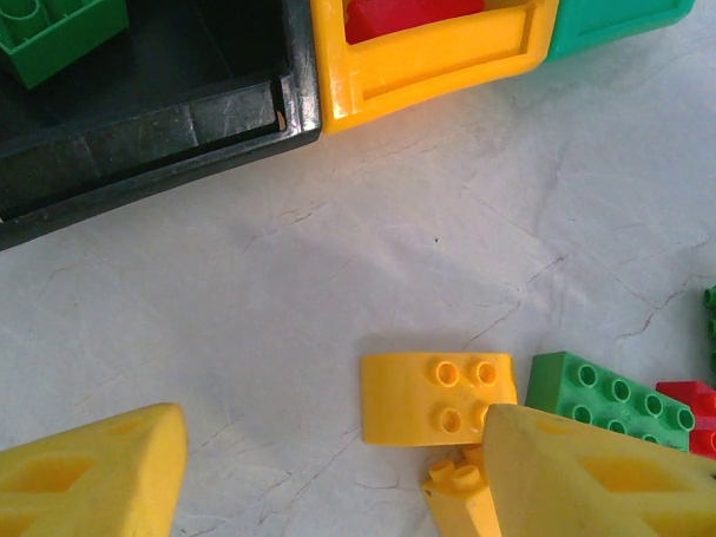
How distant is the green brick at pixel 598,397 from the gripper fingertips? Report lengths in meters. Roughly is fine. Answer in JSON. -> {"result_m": 0.14}
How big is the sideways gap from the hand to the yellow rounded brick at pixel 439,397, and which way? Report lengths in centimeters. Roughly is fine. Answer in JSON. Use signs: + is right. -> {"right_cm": 4}
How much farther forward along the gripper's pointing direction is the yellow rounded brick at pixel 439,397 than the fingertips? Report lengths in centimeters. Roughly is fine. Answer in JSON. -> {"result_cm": 6}
